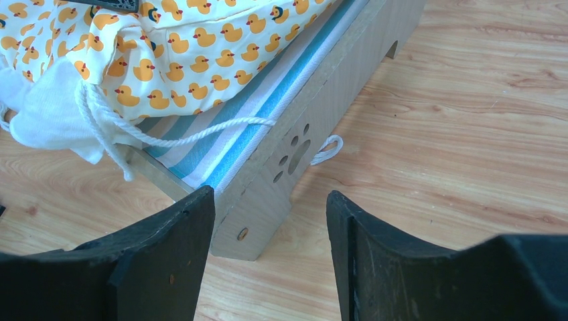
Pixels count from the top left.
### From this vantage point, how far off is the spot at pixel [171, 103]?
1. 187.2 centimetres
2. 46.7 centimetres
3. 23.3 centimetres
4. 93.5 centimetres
3

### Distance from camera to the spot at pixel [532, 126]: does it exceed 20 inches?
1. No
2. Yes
1

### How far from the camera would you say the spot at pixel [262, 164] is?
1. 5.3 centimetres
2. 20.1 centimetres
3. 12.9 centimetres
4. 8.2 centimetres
2

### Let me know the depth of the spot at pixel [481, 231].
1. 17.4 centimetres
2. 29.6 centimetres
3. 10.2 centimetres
2

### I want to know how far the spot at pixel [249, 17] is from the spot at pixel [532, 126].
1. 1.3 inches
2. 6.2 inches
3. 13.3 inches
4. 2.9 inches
3

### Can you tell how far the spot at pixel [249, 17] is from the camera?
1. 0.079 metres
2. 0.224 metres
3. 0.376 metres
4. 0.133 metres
2

